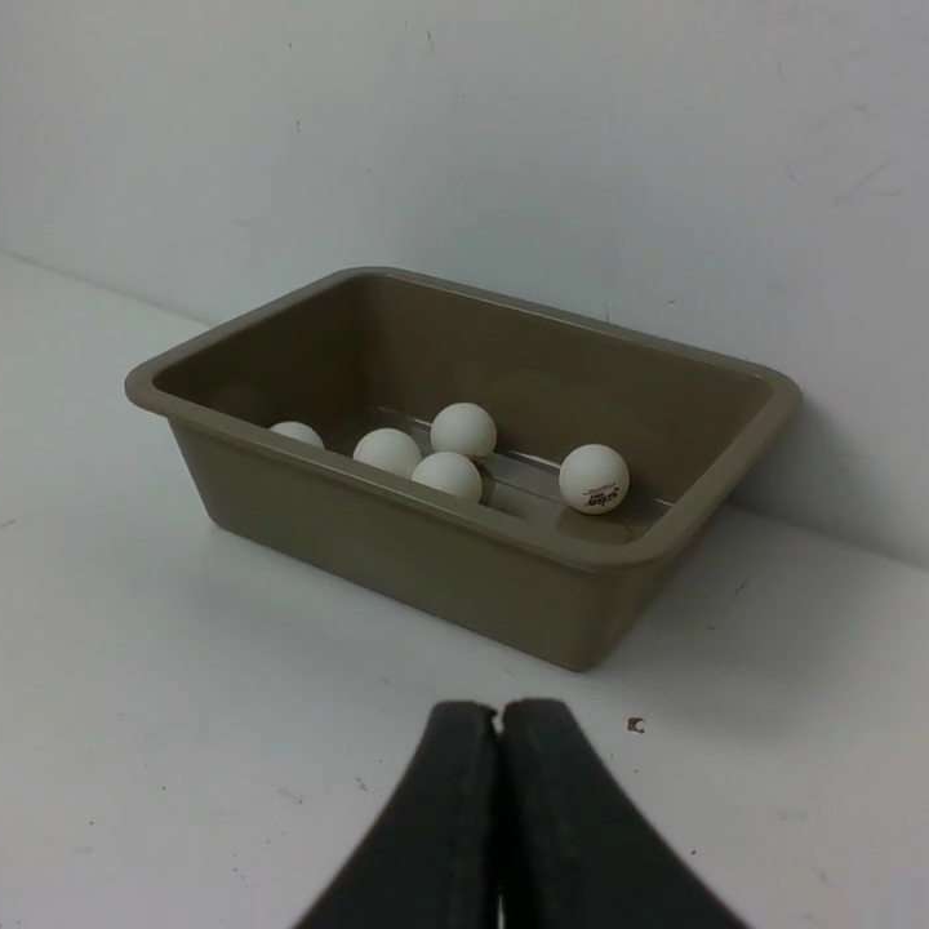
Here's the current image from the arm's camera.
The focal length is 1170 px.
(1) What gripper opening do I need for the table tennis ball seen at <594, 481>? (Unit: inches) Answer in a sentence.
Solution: Measured across, the table tennis ball seen at <594, 481> comes to 1.6 inches.
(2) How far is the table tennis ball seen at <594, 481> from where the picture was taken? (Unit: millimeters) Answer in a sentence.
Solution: The camera is separated from the table tennis ball seen at <594, 481> by 661 millimeters.
